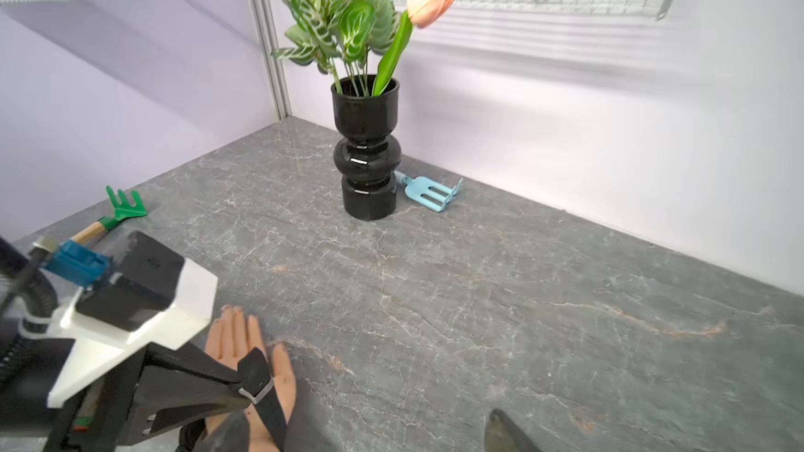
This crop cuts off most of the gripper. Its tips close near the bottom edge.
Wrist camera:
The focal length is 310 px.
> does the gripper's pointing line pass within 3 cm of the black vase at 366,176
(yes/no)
Yes
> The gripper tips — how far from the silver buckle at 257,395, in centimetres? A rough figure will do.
15 cm
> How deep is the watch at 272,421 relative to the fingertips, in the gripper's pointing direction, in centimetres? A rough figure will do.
10 cm
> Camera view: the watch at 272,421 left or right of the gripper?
Left
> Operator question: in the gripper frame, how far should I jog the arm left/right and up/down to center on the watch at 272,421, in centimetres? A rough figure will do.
7 cm left / 13 cm down
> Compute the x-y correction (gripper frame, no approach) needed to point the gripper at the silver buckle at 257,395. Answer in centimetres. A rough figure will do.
7 cm left / 9 cm down
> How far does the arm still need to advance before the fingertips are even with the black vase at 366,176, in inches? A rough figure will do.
15 in
